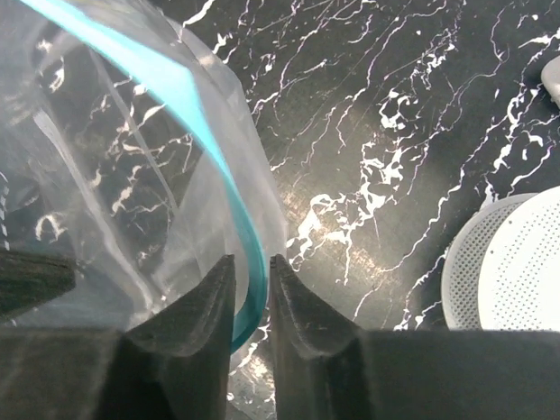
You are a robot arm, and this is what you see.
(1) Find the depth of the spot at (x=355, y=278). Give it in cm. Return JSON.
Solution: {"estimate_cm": 38.8}
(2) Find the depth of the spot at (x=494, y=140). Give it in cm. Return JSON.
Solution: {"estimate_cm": 41.2}
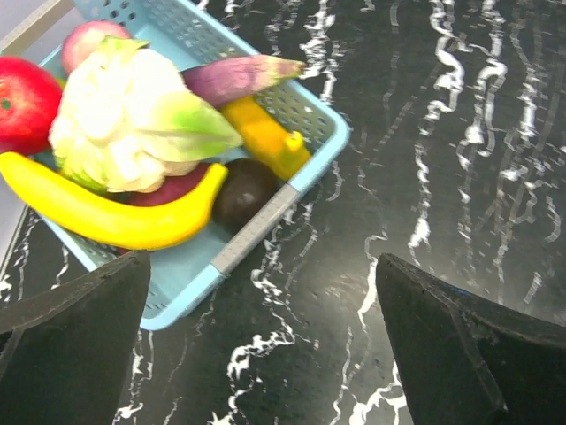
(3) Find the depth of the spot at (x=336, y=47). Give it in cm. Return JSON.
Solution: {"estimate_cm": 40.4}
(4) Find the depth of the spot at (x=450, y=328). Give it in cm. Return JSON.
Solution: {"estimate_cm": 9.2}
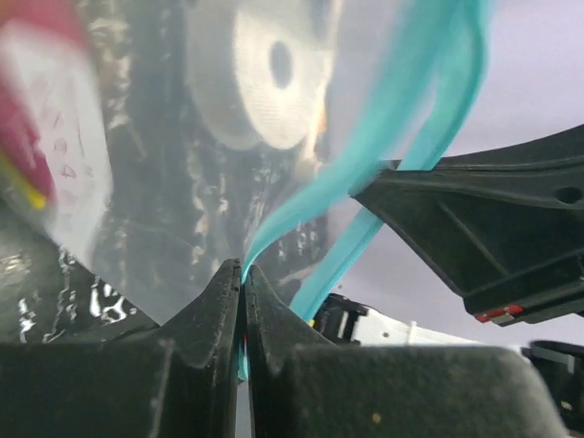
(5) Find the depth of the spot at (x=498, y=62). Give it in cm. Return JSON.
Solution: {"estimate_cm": 71.3}
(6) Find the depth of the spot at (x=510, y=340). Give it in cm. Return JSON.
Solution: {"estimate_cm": 75.5}
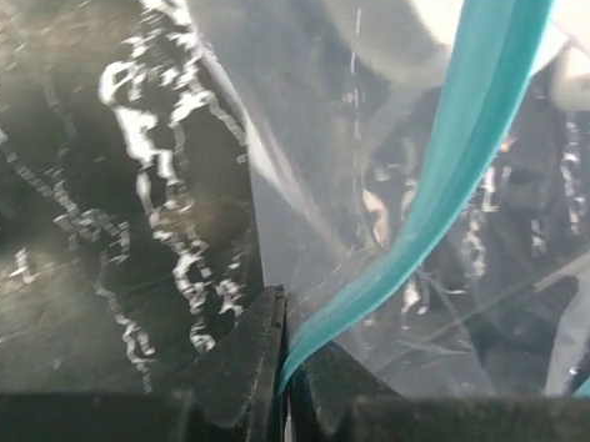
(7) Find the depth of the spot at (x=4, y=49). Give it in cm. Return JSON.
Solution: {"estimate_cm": 23.4}
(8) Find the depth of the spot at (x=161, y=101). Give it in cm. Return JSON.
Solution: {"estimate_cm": 27.7}
